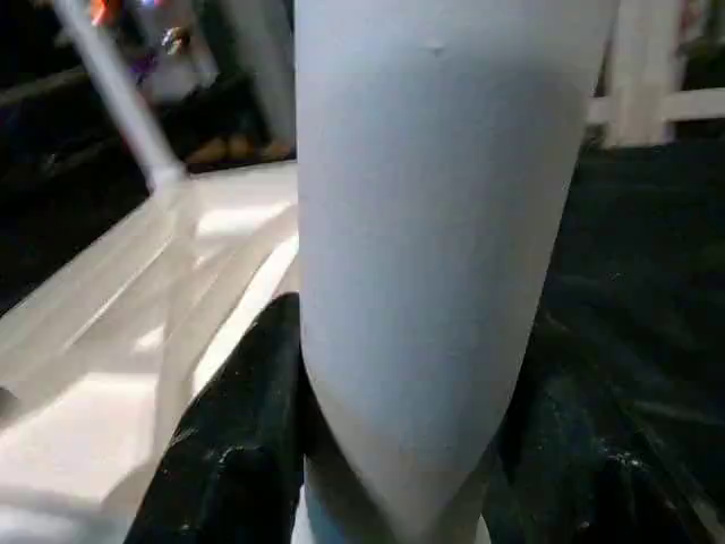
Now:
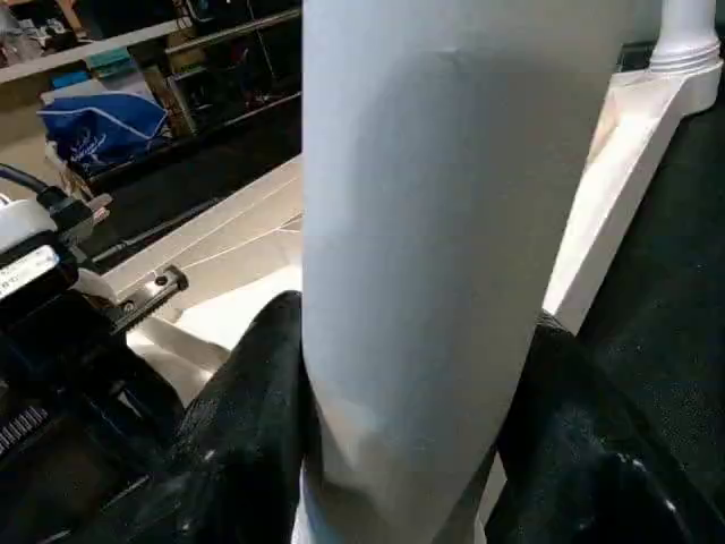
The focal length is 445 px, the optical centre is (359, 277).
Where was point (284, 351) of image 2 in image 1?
on the gripper
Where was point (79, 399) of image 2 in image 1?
out of view
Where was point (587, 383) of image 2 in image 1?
on the gripper
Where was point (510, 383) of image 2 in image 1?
on the gripper
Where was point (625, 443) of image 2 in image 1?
on the gripper
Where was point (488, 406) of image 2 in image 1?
on the gripper
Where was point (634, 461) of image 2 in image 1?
on the gripper
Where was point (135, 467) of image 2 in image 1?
out of view
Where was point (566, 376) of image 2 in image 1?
on the gripper
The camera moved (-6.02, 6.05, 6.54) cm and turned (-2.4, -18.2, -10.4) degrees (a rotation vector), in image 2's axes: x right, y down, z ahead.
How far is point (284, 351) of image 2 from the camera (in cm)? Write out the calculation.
Match in image 1: it moves with the camera, so can't triangulate
Depth by eye ≈ 6.7 cm
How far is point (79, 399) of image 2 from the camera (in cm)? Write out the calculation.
Match in image 1: out of view, so can't triangulate
Depth by eye ≈ 22.1 cm
